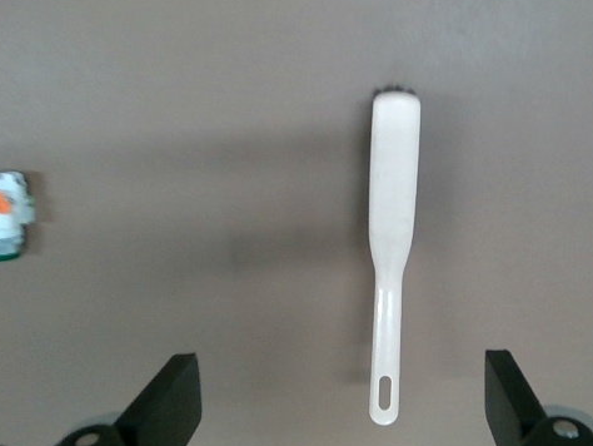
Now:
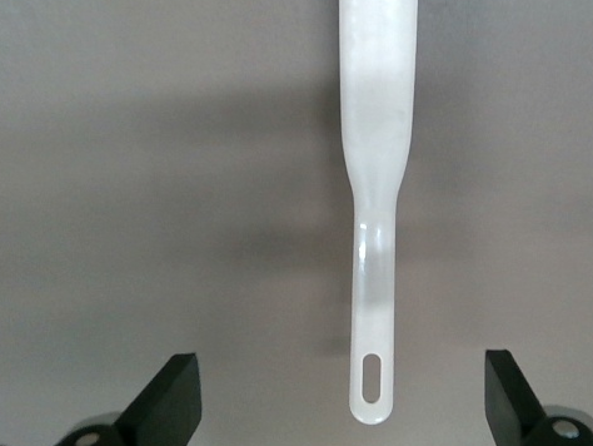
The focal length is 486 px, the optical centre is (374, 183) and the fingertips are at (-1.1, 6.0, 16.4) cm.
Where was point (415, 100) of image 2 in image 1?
[415, 206]
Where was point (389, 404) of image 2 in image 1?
[396, 410]
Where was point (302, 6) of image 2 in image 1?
[342, 141]
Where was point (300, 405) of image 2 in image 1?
[327, 420]
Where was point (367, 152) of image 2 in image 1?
[384, 243]
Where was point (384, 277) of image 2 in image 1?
[394, 325]
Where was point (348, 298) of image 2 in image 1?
[368, 339]
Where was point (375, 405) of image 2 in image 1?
[387, 411]
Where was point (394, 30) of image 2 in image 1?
[404, 170]
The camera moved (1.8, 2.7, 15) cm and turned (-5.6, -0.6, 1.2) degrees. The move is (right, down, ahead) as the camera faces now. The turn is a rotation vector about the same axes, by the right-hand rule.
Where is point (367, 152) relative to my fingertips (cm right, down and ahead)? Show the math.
Same point in image 1: (384, 243)
Lens distortion: small
Without the rotation = (384, 243) rotated by (5.6, 0.6, -1.2) degrees = (390, 195)
Parallax in y = 195 - 152 = 43 px
Pixels from centre = 195 - 183 = 12 px
Depth = (focal length * move down - pixels from centre * move ahead) / parallax = (486 * 2.7 - 12 * 15) / 43 = (1312.2 - 180) / 43 = 1132.2 / 43 = 26.3 cm
Right of the camera = (x - centre x) * depth / focal length = (367 - 374) * 26.3 / 486 = -0.4 cm
Down from the camera = (y - centre y) * depth / focal length = (152 - 183) * 26.3 / 486 = -1.7 cm
From the fingertips = (right, down, depth) - fingertips = (-0.4, -1.7, 26.3) - (-1.1, 6.0, 16.4) = (0.7, -7.7, 9.9) cm
Between the fingers? no
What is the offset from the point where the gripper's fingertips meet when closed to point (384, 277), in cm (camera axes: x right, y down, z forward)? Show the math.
Same point in image 1: (394, 325)
Lens distortion: small
Without the rotation = (394, 325) rotated by (5.6, 0.6, -1.2) degrees = (401, 274)
Parallax in x = 401 - 384 = 17 px
Pixels from centre = 401 - 374 = 27 px
Depth = (focal length * move right - pixels from centre * move ahead) / parallax = (486 * 1.8 - 27 * 15) / 17 = (874.8 - 405) / 17 = 469.8 / 17 = 27.6 cm
Right of the camera = (x - centre x) * depth / focal length = (384 - 374) * 27.6 / 486 = 0.6 cm
Down from the camera = (y - centre y) * depth / focal length = (277 - 183) * 27.6 / 486 = 5.3 cm
From the fingertips = (right, down, depth) - fingertips = (0.6, 5.3, 27.6) - (-1.1, 6.0, 16.4) = (1.7, -0.7, 11.2) cm
Between the fingers? no
